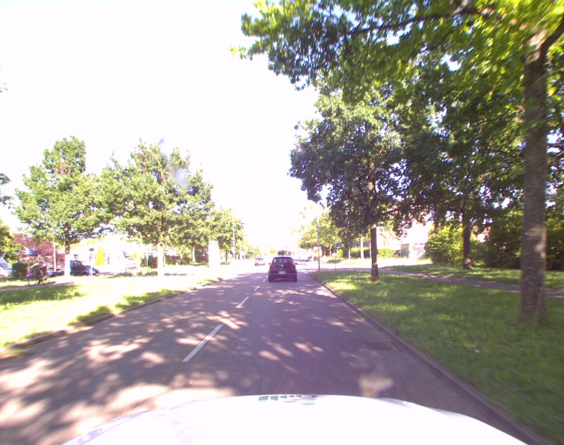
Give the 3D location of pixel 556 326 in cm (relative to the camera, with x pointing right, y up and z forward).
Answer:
(451, -169, 586)

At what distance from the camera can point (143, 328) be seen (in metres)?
8.35

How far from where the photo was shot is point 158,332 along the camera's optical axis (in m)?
7.84

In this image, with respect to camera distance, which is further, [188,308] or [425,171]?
[425,171]

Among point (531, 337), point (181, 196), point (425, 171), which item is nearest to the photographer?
point (531, 337)

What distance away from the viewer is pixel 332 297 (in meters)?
13.8

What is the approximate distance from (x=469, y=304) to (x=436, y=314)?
2.29 m

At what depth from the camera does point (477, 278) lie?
18264 millimetres

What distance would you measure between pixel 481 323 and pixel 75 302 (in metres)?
13.0

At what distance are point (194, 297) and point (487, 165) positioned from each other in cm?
1223

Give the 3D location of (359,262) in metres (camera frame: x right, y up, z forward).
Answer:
(11.07, -5.71, 51.59)

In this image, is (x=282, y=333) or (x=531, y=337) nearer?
(x=531, y=337)

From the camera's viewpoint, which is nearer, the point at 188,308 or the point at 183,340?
the point at 183,340

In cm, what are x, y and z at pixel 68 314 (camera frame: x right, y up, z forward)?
(-590, -253, 993)

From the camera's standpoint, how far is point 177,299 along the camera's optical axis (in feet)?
49.0

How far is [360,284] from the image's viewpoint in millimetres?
16198

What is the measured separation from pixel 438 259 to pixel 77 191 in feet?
110

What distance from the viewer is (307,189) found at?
1697 centimetres

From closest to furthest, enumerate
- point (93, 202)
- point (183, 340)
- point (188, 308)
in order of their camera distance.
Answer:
point (183, 340) < point (188, 308) < point (93, 202)

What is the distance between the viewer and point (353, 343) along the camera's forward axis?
636cm

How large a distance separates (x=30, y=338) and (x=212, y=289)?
1201 centimetres

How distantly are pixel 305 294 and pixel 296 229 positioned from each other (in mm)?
48703

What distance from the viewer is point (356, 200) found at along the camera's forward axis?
19.9 metres
